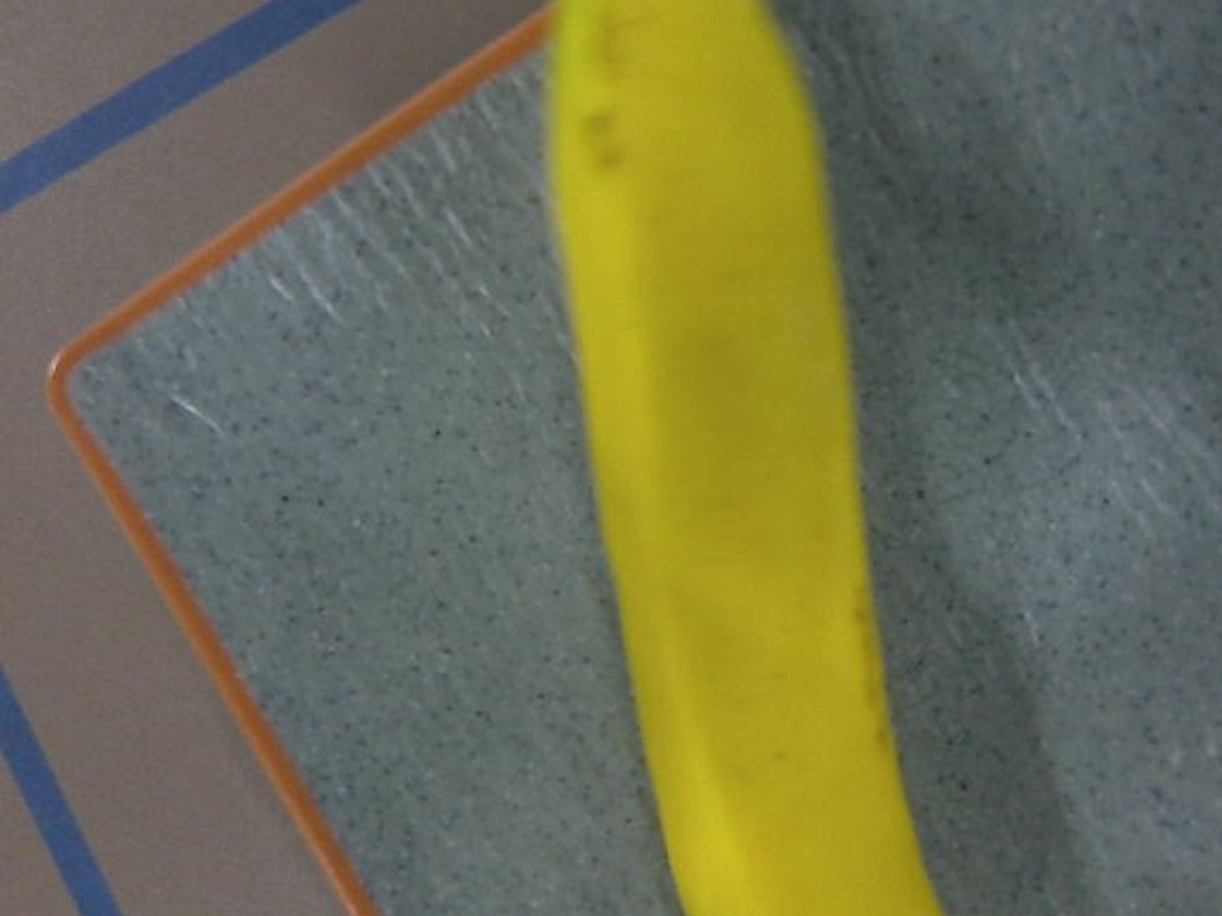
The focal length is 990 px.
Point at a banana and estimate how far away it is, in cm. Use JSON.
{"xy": [688, 161], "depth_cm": 13.4}
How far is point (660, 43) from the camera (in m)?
0.134
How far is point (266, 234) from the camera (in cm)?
15.4
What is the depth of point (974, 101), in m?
0.152
